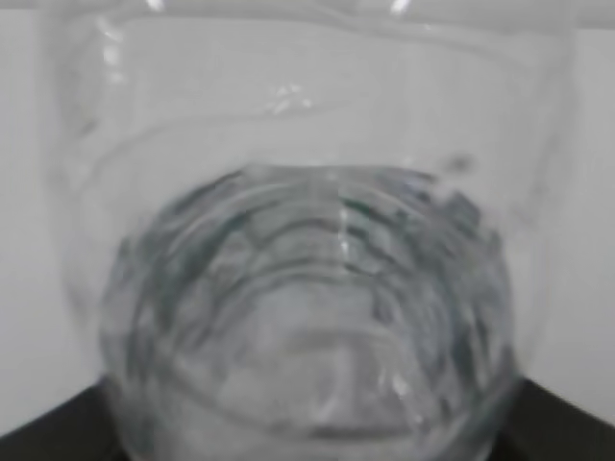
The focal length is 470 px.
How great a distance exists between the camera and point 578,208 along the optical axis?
215mm

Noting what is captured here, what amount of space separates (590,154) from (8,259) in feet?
0.945

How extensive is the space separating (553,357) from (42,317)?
0.634 ft

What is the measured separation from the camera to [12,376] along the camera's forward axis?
0.568 feet

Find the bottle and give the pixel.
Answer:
(308,288)

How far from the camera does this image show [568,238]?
20.2cm

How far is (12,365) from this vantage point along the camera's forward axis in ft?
0.579

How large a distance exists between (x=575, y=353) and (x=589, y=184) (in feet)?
0.323

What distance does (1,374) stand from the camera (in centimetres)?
17.4

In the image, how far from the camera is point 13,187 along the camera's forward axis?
254 mm

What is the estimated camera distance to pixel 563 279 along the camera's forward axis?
0.187 meters

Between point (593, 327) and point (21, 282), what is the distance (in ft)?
0.754

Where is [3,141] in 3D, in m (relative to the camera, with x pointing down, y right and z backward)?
(-0.043, -0.183, -0.284)

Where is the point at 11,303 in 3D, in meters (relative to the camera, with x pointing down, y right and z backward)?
(0.038, -0.125, -0.199)

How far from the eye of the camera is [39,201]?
0.808 feet
